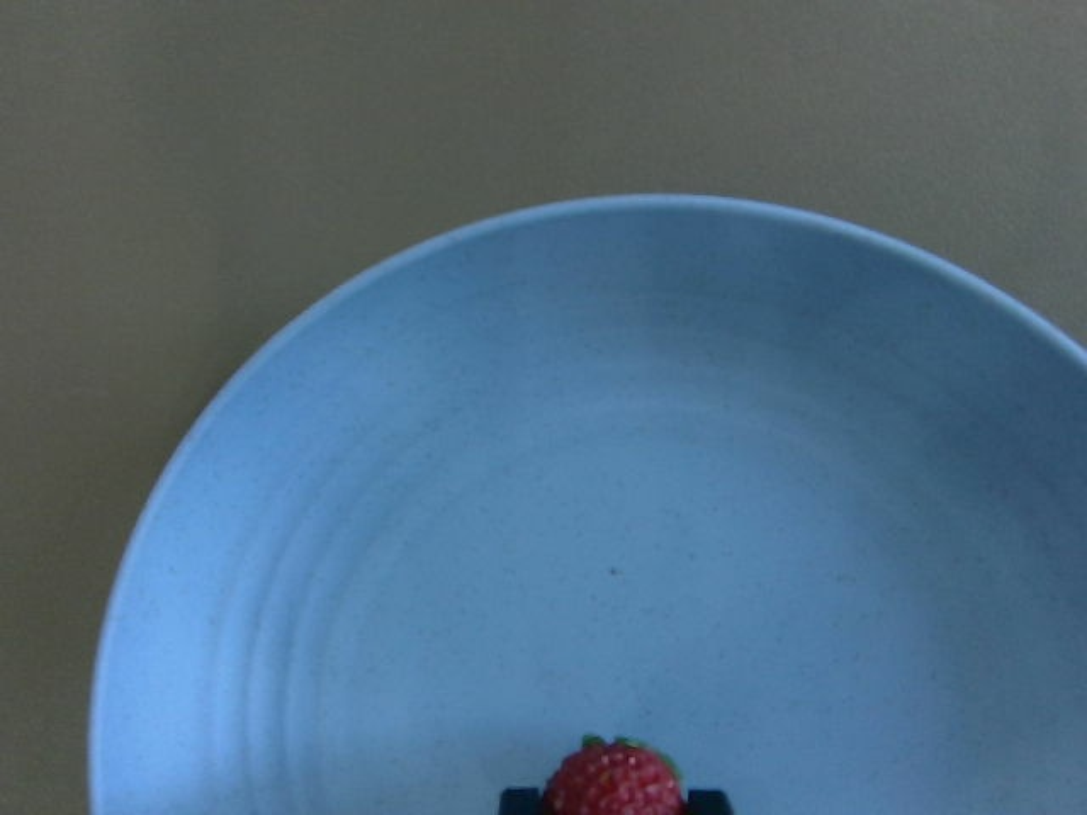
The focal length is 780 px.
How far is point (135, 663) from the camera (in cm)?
16.5
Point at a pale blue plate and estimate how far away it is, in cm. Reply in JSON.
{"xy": [710, 479], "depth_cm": 17.5}
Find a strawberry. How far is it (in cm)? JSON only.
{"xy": [620, 776], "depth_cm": 14.0}
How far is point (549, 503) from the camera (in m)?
0.18
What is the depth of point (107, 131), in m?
0.20
